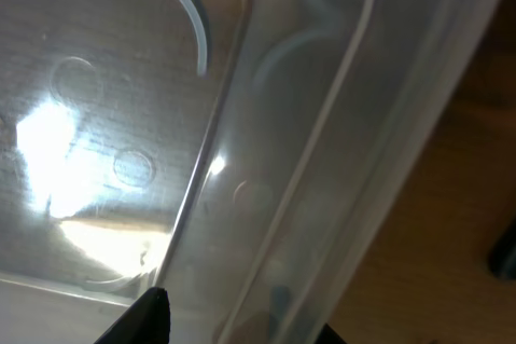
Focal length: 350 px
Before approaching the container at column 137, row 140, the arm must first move 32mm left and 28mm up.
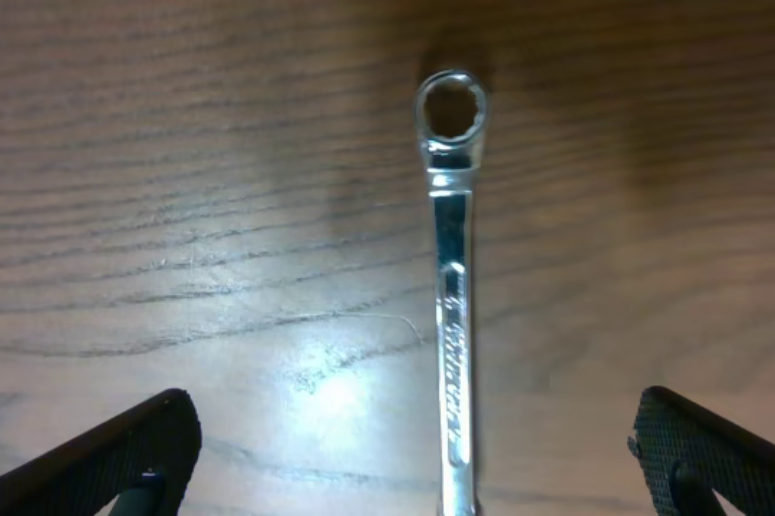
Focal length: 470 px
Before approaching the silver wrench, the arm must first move 11mm right and 58mm up.
